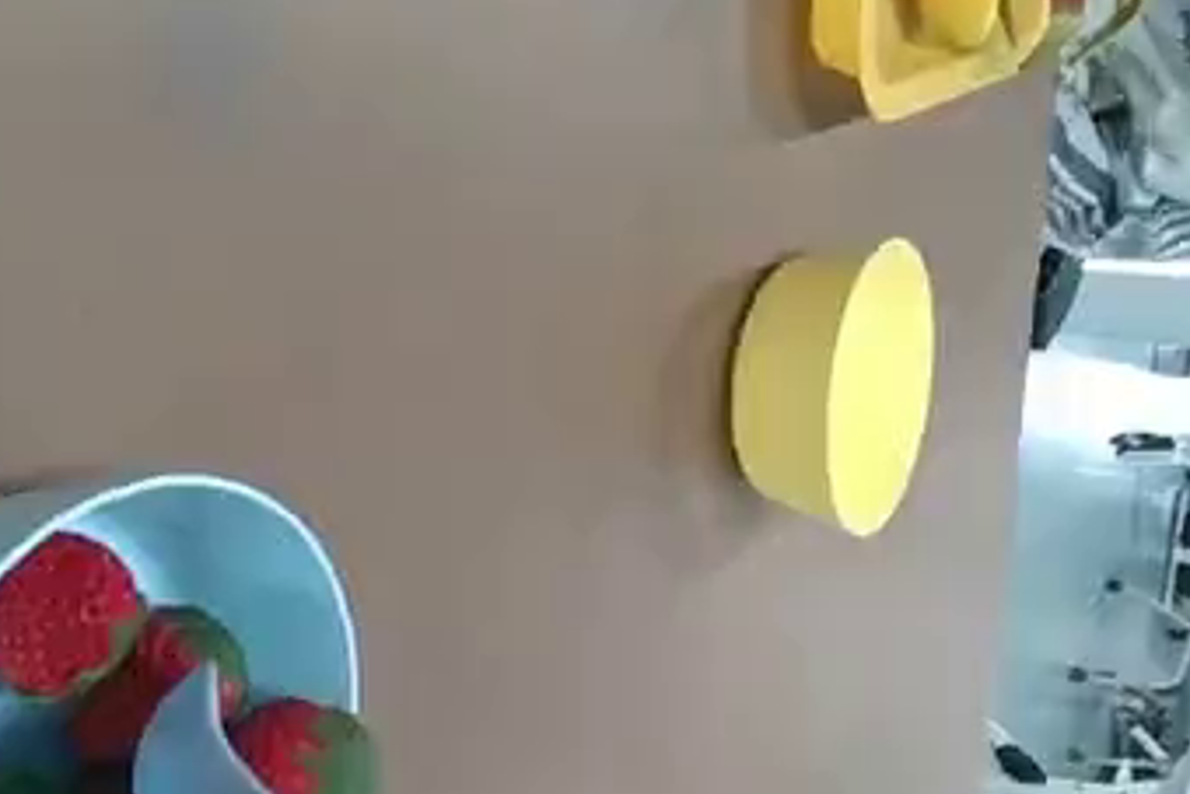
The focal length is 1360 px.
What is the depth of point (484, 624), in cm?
42.0
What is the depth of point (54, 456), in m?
0.28
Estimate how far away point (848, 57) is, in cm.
51.7
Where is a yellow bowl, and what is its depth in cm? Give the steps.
Location: (838, 337)
Endpoints: (833, 260), (833, 522)
Apparent span = 522 - 260 = 262 px
Actual span ~ 9.9 cm
Depth = focal length * actual span / apparent span = 1360 * 9.9 / 262 = 51.4 cm
